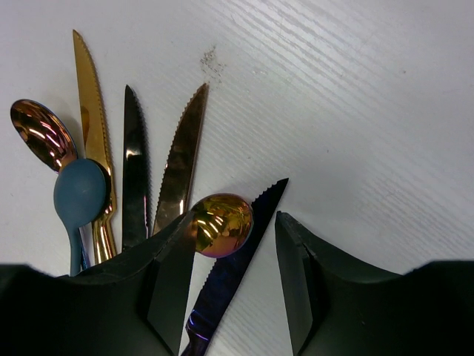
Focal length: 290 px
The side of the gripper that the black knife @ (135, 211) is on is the left.
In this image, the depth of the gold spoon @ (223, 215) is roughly 151 mm.
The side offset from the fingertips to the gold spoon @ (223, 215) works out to 6 mm left.
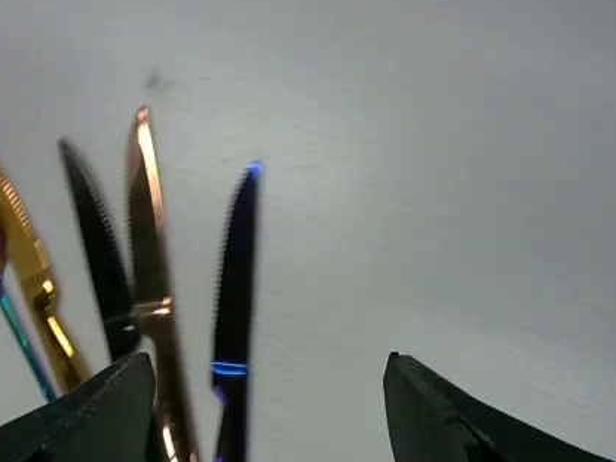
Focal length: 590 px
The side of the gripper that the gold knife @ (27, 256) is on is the left.
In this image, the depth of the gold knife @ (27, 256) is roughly 328 mm.
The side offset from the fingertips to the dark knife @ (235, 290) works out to 16 mm left.
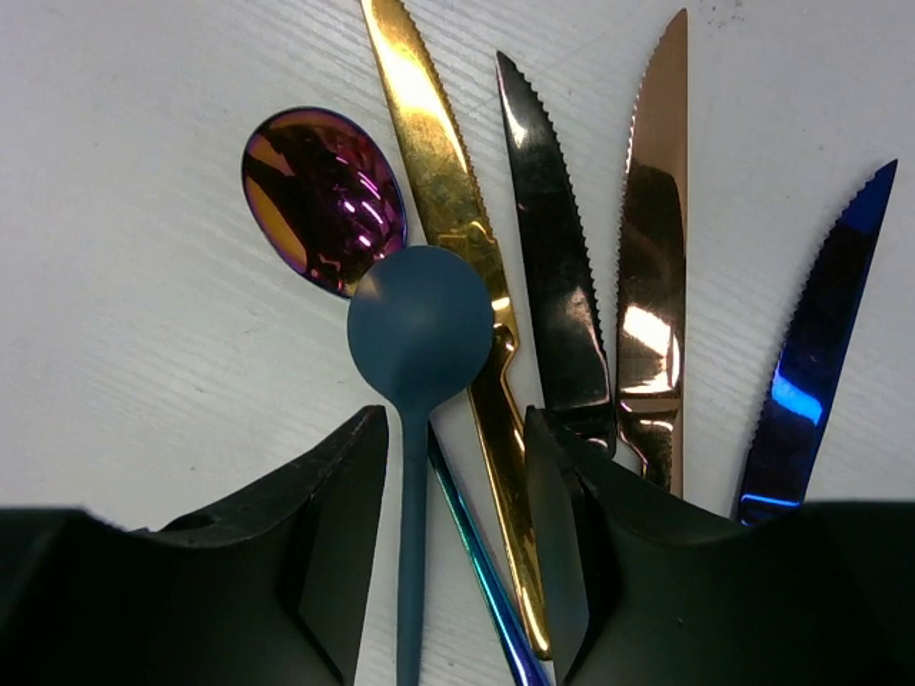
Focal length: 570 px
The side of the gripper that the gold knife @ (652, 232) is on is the right.
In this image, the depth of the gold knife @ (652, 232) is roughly 156 mm.
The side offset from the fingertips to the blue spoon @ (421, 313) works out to 8 mm left.
